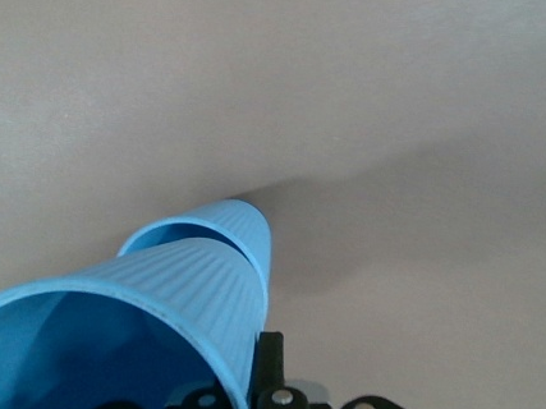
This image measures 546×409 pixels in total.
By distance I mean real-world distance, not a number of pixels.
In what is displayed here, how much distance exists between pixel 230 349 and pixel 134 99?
255mm

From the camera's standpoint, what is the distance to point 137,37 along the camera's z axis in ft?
1.08

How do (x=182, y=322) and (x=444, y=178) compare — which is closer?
(x=182, y=322)

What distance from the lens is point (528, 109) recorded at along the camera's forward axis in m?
0.30

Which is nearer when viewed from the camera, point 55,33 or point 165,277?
point 165,277

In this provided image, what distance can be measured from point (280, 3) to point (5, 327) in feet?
0.81

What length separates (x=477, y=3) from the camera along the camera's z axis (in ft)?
0.96

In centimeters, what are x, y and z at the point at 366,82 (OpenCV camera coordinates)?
(6.0, -7.9, 31.5)

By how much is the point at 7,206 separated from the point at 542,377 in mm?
405

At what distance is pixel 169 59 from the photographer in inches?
12.98

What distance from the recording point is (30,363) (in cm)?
15.9

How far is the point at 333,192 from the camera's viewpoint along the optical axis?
0.34 meters

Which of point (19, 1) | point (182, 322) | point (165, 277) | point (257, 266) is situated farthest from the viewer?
point (19, 1)

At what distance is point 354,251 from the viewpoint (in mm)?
343

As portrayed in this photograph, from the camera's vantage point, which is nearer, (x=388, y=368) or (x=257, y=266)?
(x=257, y=266)

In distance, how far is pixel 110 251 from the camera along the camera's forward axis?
36.9 cm

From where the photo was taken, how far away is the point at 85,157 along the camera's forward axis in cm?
35.4

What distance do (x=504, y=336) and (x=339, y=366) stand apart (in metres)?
0.12

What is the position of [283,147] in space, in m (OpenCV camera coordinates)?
(0.007, -0.039, 0.333)

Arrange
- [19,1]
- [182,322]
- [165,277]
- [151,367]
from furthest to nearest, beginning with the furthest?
[19,1]
[151,367]
[165,277]
[182,322]

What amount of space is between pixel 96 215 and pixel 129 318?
0.18 m

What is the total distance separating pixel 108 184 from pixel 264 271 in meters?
0.16

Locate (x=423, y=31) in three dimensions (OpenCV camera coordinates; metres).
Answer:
(0.095, -0.109, 0.303)
